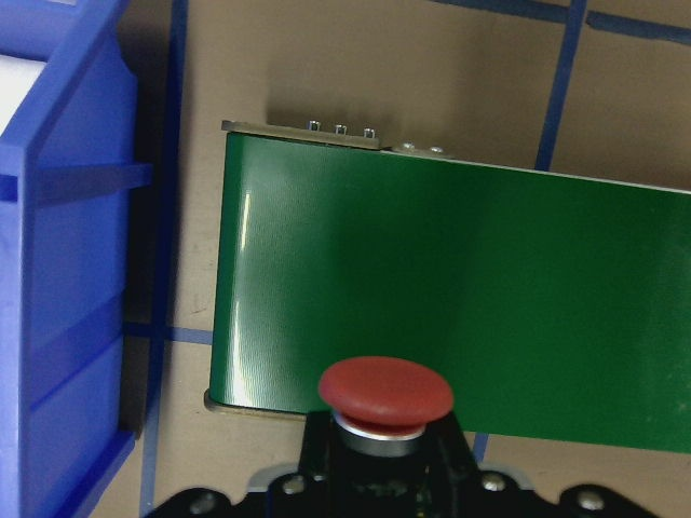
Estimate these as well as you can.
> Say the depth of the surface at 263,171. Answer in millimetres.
227 millimetres.
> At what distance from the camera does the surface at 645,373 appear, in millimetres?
248 millimetres.
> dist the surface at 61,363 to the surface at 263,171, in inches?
5.7 inches.
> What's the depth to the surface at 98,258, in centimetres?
27.6 centimetres.
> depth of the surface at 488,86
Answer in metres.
0.298 metres.
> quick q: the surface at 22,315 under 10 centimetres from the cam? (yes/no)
No.
